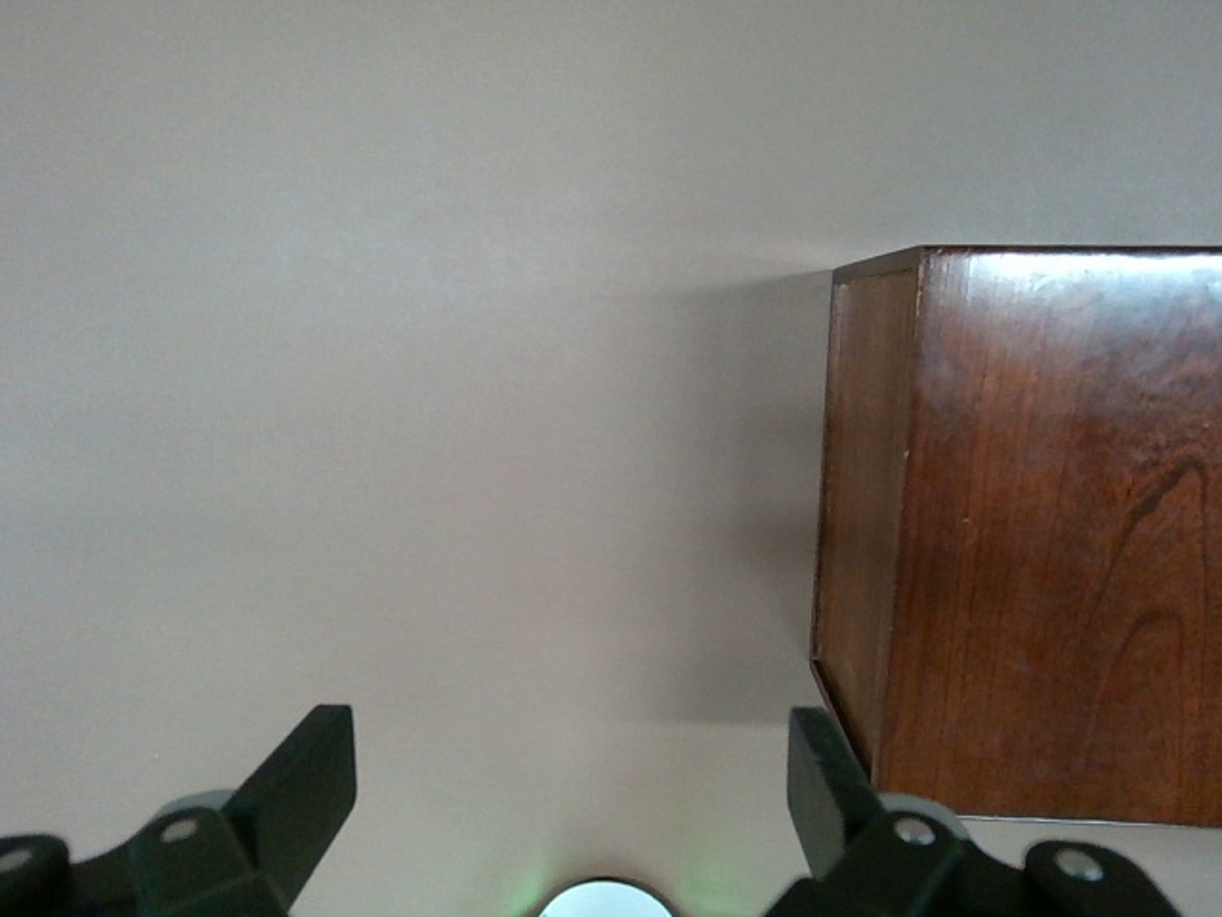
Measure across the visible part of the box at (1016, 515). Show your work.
True size ≈ 33.9 cm
Opposite edges: (1016, 249), (1016, 814)
Size in the image = 814 - 249 = 565 px
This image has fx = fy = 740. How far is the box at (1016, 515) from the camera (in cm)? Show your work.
Distance from the camera = focal length * true size / size in the image = 740 * 33.9 / 565 = 44.4 cm
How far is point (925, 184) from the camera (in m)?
0.582
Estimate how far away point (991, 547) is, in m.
0.423
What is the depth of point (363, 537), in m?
0.667
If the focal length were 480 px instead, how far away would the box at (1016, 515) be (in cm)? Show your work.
Distance from the camera = focal length * true size / size in the image = 480 * 33.9 / 565 = 28.8 cm
